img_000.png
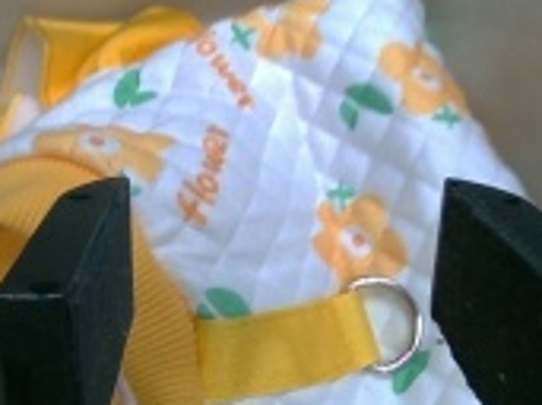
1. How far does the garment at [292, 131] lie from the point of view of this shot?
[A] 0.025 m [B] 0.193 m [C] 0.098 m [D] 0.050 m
[B]
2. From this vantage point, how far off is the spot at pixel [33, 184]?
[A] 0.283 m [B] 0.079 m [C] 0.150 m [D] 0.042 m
[C]
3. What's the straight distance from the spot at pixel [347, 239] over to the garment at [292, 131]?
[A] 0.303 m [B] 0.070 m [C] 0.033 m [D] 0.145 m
[C]
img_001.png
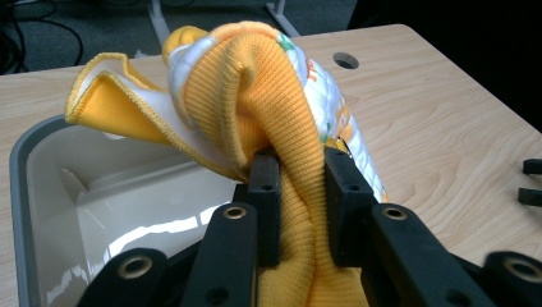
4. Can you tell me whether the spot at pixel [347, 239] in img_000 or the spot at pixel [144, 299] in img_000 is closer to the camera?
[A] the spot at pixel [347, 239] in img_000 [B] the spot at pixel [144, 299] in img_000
[B]
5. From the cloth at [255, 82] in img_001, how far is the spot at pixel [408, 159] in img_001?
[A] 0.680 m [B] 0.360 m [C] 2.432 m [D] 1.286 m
[B]
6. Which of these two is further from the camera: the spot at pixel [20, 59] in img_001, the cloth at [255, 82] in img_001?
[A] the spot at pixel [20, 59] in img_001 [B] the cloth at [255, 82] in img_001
[A]
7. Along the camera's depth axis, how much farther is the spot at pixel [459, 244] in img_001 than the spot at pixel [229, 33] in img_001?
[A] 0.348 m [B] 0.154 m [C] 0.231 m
[C]
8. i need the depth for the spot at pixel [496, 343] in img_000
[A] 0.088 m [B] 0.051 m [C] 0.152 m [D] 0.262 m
[A]
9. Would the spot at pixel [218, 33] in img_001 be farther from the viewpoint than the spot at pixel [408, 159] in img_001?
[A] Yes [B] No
[B]
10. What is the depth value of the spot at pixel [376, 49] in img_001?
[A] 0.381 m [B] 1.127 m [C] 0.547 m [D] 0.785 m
[C]
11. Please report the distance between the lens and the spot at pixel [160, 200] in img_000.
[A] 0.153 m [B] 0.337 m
[A]
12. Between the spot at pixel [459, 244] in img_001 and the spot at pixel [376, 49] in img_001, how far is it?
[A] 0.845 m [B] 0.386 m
[B]
